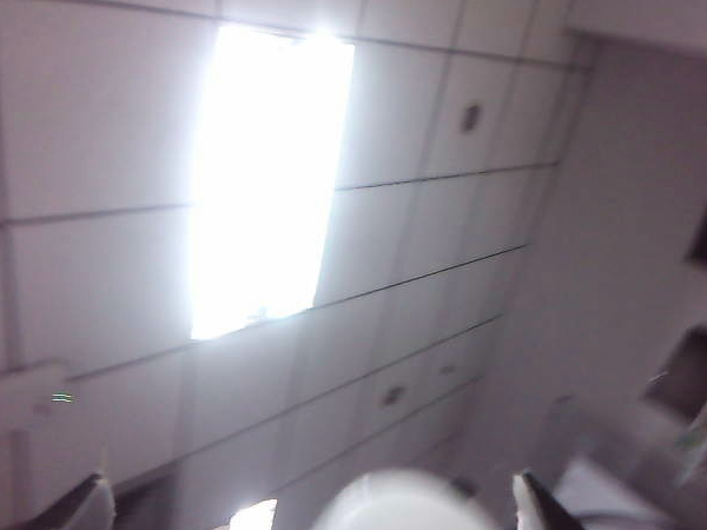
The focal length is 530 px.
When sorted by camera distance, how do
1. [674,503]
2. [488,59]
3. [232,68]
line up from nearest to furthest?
[232,68] < [488,59] < [674,503]

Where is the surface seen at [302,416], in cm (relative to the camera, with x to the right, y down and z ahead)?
(-26.9, 79.7, 281.8)

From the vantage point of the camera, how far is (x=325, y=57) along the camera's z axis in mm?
1970

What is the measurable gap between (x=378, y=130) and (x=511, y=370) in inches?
88.47

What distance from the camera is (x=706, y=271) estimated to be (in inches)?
111.40

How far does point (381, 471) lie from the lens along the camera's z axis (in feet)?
12.06

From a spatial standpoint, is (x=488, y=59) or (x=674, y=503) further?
(x=674, y=503)

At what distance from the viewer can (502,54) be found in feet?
8.67

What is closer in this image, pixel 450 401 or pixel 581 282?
pixel 581 282

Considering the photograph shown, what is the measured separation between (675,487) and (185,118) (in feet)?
10.47

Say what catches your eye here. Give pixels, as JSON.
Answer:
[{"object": "whitish rounded cap", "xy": [395, 512]}]

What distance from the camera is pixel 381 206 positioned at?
2546mm

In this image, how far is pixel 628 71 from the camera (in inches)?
120.64

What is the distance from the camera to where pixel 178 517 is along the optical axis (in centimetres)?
253.2

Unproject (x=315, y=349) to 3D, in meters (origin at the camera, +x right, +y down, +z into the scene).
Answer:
(-0.190, 0.418, 2.653)

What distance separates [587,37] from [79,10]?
2.70 meters

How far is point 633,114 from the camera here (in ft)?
10.06

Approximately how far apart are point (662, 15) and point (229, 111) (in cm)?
212.3
